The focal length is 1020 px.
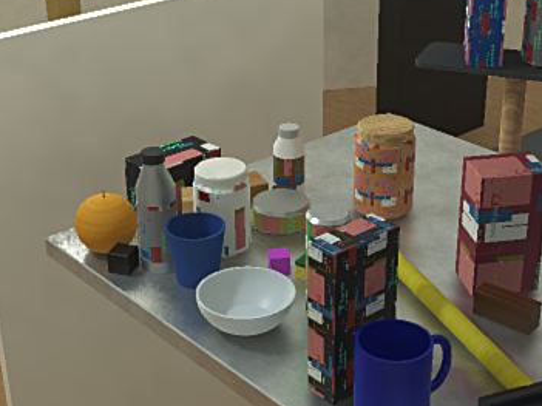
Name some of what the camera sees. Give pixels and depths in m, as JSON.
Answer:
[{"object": "cup", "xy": [195, 253], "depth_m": 1.258}, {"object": "jar", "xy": [226, 199], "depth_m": 1.318}, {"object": "hammer", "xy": [490, 357], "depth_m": 1.113}]

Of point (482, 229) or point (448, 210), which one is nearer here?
point (482, 229)

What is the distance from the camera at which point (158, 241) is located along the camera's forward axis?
1.31 m

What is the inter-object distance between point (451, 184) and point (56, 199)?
2.039 ft

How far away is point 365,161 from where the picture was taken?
55.83 inches

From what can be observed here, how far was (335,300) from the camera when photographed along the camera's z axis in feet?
3.34

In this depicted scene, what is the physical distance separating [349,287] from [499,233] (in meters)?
0.29

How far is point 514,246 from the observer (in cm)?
124.2

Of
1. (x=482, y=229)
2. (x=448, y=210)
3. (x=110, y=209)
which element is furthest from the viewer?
(x=448, y=210)

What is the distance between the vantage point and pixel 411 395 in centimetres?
99.1

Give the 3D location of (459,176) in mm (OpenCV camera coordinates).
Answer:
(289, -40, 1576)

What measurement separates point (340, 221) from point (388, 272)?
0.403ft

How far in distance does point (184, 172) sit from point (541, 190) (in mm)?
507

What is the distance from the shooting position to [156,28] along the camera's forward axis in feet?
5.41

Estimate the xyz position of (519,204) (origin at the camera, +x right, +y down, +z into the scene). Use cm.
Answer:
(29.3, 0.2, 121.7)

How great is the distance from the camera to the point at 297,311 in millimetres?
1242

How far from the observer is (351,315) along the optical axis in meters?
1.04
